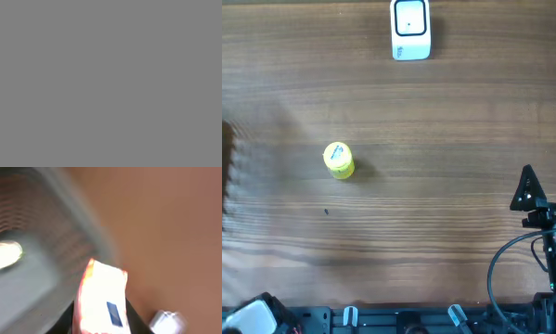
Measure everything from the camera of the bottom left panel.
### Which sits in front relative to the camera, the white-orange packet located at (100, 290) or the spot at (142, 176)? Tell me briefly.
It looks like the white-orange packet located at (100, 290) is nearer.

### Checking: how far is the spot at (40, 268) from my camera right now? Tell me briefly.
450 mm, roughly.

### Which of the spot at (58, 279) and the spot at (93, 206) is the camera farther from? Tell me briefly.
The spot at (93, 206) is further away.

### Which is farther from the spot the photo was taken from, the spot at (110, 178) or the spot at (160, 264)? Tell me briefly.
The spot at (160, 264) sits farther back.

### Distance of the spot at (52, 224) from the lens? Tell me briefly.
About 565 mm from the camera.

